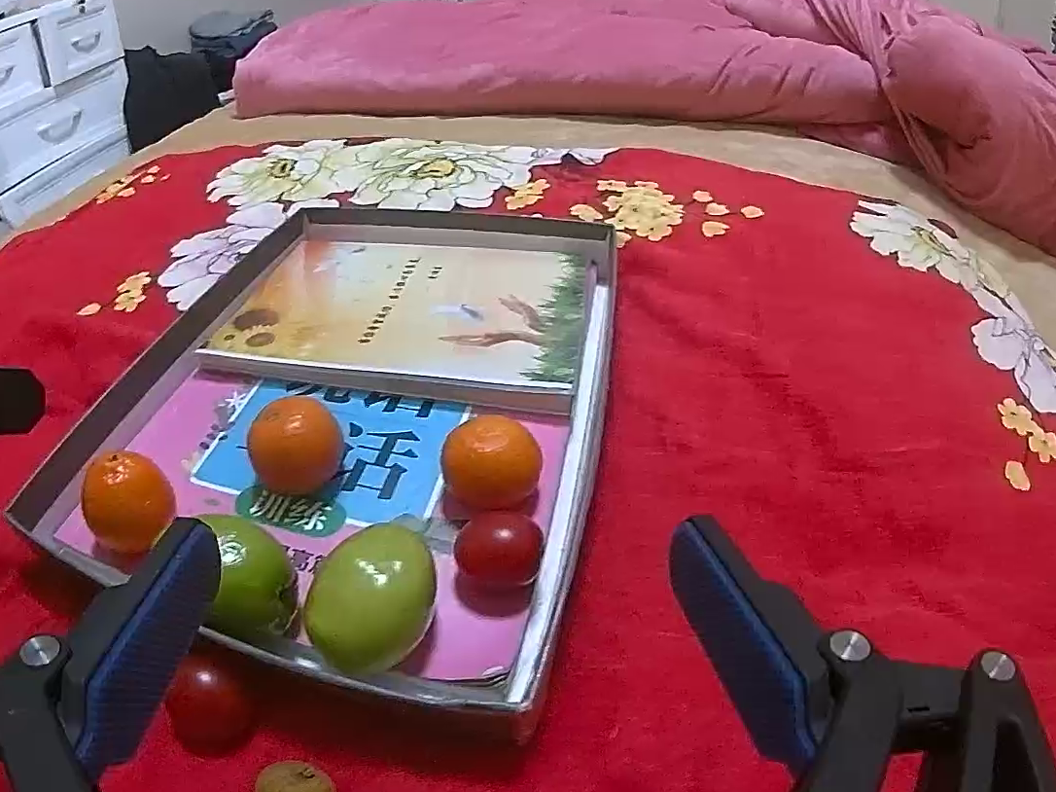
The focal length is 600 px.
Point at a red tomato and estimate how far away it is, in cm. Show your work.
Pixel: (495, 546)
Opposite edges: (455, 542), (542, 554)
Apparent size = √((542 − 455)² + (554 − 542)²) = 88 px
Physical size ≈ 3.0 cm
Depth = focal length × physical size ÷ apparent size = 600 × 3.0 ÷ 88 = 20.5 cm
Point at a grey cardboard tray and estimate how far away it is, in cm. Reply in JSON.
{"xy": [506, 703], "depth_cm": 13.8}
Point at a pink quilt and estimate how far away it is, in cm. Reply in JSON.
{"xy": [695, 49], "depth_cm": 62.4}
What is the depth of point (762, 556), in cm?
19.4
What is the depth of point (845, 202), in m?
0.402
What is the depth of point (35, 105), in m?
1.126
